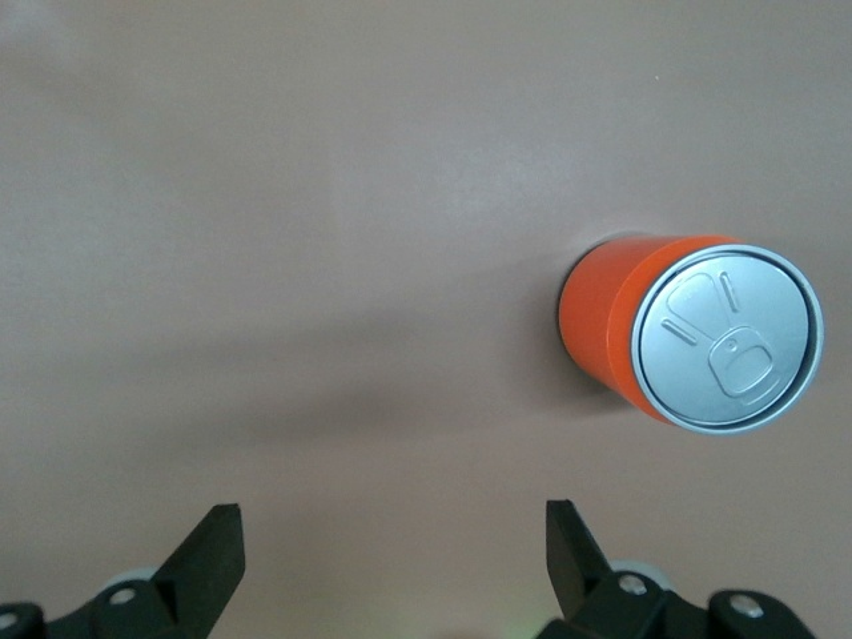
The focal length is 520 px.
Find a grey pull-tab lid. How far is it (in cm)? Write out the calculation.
Pixel: (728, 333)
Endpoints: (633, 339), (823, 339)
Apparent span = 823 - 633 = 190 px
True span ~ 16.3 cm
Distance from the camera = focal length * true span / apparent span = 520 * 16.3 / 190 = 44.6 cm
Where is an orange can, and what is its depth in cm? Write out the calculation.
Pixel: (702, 326)
Endpoints: (691, 237), (691, 429)
Apparent span = 429 - 237 = 192 px
True span ~ 16.7 cm
Distance from the camera = focal length * true span / apparent span = 520 * 16.7 / 192 = 45.2 cm
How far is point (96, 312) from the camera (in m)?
0.63
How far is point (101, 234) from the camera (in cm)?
61.4
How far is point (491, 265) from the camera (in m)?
0.63
